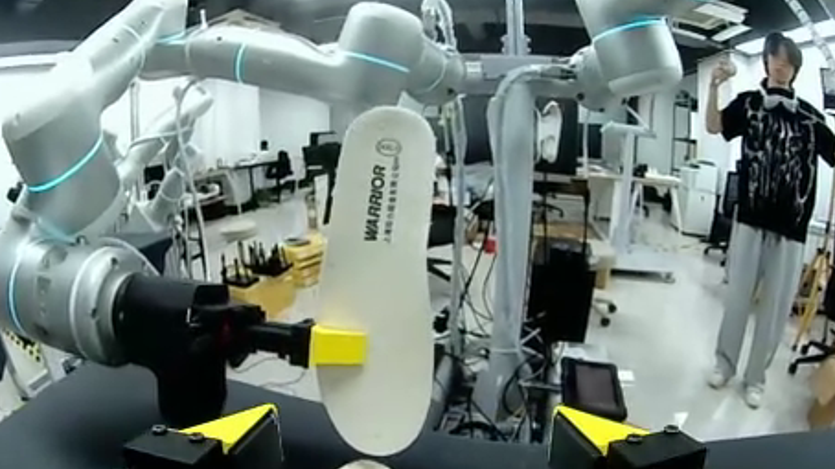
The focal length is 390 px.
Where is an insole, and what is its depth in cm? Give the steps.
Position in the image: (374, 284)
Edges: (320, 281), (427, 281)
Span in the image = 427 − 320 = 107 px
True span ≈ 7.2 cm
Distance = focal length × true span / span in the image = 390 × 7.2 / 107 = 26.2 cm
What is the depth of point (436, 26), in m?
0.909
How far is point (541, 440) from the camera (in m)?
1.069
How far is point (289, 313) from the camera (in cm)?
233.3
